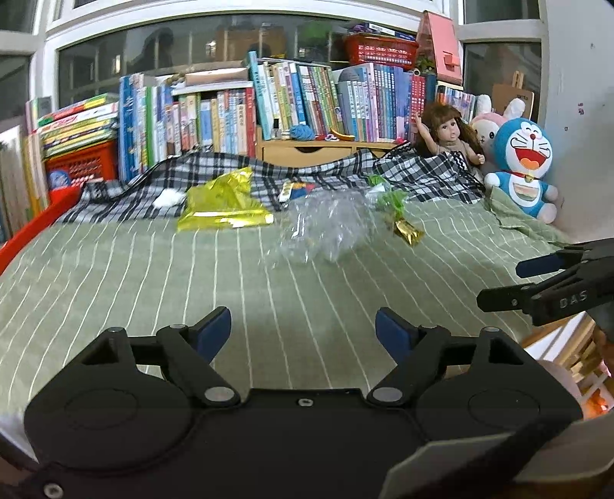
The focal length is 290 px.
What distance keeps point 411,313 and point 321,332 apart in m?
0.097

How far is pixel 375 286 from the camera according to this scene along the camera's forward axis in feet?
1.054

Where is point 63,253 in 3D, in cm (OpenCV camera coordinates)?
(-37.4, 1.8, 32.8)

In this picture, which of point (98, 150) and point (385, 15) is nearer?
point (98, 150)

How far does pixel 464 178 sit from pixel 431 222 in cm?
31.1

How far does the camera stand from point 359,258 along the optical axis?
376mm

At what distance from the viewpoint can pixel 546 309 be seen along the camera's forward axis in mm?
135

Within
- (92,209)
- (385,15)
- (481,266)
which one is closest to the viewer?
(481,266)

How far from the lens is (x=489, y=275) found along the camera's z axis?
341 mm

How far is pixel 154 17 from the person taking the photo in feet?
1.940

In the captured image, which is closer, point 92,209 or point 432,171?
point 92,209

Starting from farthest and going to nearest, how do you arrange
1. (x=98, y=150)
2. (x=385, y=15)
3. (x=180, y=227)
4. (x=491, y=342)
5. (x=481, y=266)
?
(x=385, y=15)
(x=98, y=150)
(x=180, y=227)
(x=481, y=266)
(x=491, y=342)

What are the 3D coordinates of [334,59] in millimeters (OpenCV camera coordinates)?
(107, -646, 869)

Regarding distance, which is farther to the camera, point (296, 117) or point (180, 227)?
point (296, 117)

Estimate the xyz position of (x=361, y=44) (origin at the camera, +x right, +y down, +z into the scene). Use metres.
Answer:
(0.163, -0.564, 0.673)

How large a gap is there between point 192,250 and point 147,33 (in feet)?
2.862

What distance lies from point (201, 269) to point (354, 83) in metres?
0.622

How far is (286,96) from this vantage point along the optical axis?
27.67 inches

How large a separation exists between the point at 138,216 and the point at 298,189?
0.308 m

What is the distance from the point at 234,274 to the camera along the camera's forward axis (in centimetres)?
33.3

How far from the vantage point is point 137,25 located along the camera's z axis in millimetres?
598

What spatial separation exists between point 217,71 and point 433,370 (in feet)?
2.511

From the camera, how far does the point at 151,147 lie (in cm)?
62.6
